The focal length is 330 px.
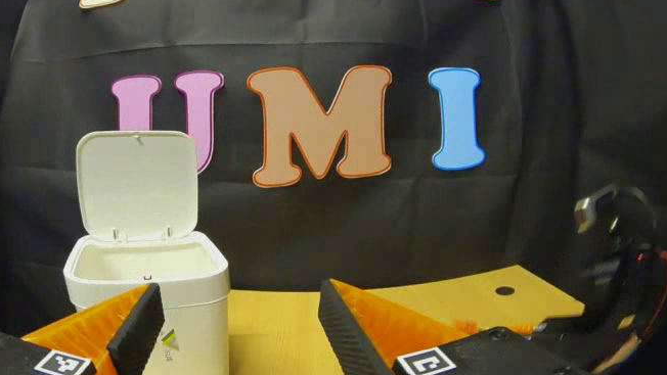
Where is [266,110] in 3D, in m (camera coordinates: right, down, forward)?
(-0.144, -0.190, 0.677)

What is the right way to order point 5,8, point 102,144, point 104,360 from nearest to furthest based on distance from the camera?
point 104,360
point 102,144
point 5,8

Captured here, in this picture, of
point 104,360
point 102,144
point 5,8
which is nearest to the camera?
point 104,360

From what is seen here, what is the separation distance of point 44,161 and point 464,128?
3.691 feet

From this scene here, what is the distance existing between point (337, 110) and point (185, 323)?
569mm

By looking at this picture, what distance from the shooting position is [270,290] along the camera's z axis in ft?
2.67

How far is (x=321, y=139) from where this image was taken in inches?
28.41

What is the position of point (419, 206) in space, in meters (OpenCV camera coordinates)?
(0.216, 0.060, 0.789)

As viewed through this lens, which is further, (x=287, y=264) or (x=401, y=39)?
(x=287, y=264)

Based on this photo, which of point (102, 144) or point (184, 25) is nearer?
point (102, 144)

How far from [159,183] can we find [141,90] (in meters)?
0.39

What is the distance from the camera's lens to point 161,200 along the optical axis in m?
0.44

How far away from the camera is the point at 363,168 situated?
760 mm

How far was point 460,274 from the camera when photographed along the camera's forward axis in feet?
2.80

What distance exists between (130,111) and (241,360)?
2.255ft

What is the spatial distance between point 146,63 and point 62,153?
377mm

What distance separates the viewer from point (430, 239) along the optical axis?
813mm

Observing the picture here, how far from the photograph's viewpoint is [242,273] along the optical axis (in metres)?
0.79

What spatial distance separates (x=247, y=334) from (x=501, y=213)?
70.7 cm

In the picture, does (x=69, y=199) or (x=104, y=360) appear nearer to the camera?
(x=104, y=360)

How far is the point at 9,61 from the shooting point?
1.728 ft

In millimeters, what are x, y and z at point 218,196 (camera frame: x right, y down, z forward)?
(-268, 29, 730)

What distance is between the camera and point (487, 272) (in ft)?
2.82
